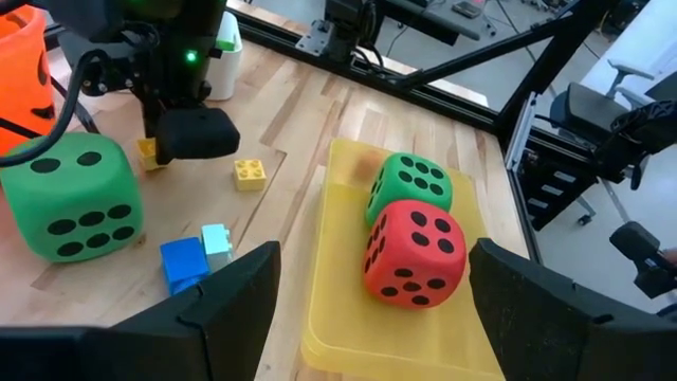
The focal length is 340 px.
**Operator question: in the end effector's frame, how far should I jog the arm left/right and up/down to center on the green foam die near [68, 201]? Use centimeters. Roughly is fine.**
21 centimeters to the left, then 3 centimeters down.

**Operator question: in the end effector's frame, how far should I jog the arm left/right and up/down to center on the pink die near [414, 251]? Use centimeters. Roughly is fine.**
5 centimeters to the right, then 10 centimeters down.

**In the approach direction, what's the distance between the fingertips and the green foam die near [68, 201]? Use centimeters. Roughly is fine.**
13 centimeters.

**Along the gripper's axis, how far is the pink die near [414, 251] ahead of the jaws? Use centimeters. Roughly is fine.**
17 centimeters.

